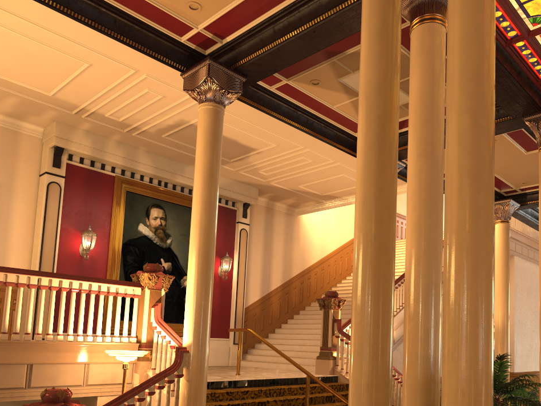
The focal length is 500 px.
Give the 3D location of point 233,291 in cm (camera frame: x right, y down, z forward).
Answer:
(-96, 233, 1305)

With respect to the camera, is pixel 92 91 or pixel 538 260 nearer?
pixel 92 91

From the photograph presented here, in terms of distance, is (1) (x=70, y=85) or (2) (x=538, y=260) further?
(2) (x=538, y=260)

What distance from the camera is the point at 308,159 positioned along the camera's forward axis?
11523 millimetres

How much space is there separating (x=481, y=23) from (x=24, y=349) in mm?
5975

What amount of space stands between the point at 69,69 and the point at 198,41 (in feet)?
8.06

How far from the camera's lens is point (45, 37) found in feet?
25.4

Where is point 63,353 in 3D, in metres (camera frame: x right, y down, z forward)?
(-2.69, 1.96, 6.43)

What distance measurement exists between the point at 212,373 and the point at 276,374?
1253mm

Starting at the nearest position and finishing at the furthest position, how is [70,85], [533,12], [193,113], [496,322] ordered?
1. [533,12]
2. [70,85]
3. [193,113]
4. [496,322]

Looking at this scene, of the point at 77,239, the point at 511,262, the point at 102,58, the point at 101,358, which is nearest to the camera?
the point at 101,358

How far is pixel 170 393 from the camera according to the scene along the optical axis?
6.03m

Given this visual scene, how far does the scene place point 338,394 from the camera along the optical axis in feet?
23.9

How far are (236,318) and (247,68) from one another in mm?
7382

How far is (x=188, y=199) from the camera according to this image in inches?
495

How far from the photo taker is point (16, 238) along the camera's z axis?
32.9 feet

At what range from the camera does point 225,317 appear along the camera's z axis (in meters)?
12.8

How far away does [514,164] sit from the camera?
10831mm

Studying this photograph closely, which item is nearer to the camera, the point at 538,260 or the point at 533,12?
the point at 533,12

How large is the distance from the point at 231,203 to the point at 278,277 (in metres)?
2.71

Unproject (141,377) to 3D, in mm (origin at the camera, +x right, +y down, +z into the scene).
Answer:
(-1844, 2499, 6973)

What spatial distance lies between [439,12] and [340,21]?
133 cm

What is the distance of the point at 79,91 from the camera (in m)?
9.19
